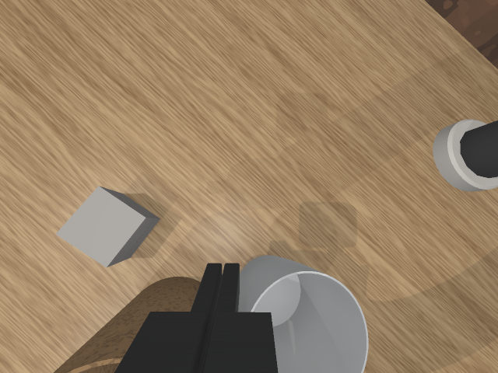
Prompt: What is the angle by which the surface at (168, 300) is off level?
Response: around 90 deg

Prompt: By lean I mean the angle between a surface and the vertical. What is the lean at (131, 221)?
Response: around 90 deg

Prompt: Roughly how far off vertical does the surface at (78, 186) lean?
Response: around 90 deg

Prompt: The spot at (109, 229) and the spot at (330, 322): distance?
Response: around 18 centimeters

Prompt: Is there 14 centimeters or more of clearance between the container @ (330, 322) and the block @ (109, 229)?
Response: no

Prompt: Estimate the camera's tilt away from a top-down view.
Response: around 13 deg

